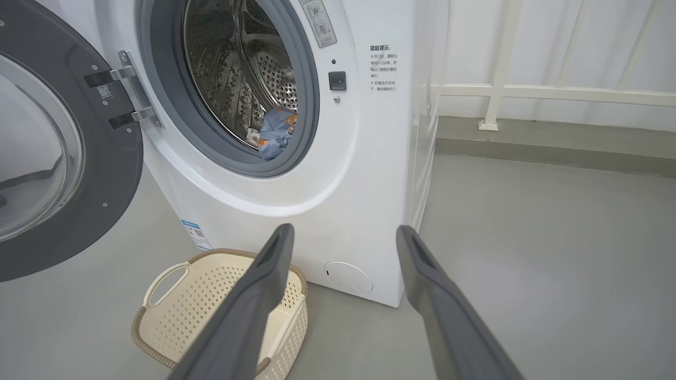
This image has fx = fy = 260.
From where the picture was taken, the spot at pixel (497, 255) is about 606 millimetres away.
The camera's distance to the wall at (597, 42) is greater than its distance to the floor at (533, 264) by 191 millimetres.
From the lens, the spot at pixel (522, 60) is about 871 millimetres away.
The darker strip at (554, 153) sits 847 millimetres from the camera.
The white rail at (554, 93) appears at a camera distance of 853 millimetres.
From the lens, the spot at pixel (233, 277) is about 563 millimetres away.
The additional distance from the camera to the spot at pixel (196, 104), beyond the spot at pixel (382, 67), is 201 millimetres.
